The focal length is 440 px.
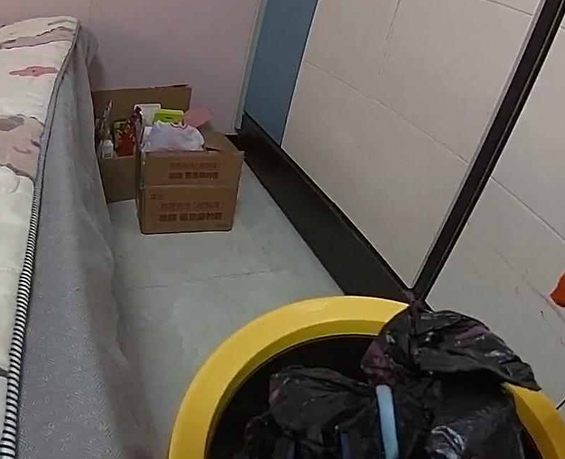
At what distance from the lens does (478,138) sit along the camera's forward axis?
2.447 ft

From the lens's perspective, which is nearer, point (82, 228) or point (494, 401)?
point (494, 401)

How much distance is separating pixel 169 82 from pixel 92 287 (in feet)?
4.783

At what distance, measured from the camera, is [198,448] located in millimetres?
191

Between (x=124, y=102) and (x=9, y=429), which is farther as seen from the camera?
(x=124, y=102)

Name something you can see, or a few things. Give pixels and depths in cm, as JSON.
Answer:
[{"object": "crumpled black plastic bag", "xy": [459, 428], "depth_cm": 10.4}, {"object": "yellow-rimmed bin", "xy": [203, 428], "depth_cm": 20.0}]

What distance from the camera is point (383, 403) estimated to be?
0.119 meters

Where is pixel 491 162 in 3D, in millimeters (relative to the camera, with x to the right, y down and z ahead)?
(368, -138, 723)

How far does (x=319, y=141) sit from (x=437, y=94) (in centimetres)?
46.6

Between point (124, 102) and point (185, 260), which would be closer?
point (185, 260)

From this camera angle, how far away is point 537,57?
2.009 feet

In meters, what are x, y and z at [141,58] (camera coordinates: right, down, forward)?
(-0.513, -0.651, 1.470)

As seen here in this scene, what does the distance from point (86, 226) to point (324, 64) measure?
98.9cm

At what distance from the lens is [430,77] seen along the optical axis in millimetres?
840

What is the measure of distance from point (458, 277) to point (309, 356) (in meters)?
0.616

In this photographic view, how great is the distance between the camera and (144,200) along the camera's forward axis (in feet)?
3.904

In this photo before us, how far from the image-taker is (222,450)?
0.213 m

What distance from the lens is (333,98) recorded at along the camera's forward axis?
3.809 ft
